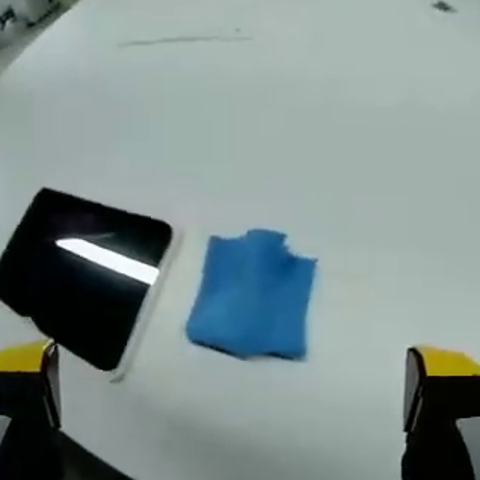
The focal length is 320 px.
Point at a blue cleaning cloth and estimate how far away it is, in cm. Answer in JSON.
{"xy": [248, 313], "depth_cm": 23.2}
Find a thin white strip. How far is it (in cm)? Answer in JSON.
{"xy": [80, 246], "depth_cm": 32.2}
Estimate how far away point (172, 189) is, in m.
0.34
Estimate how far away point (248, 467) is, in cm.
18.7
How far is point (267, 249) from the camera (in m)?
0.26
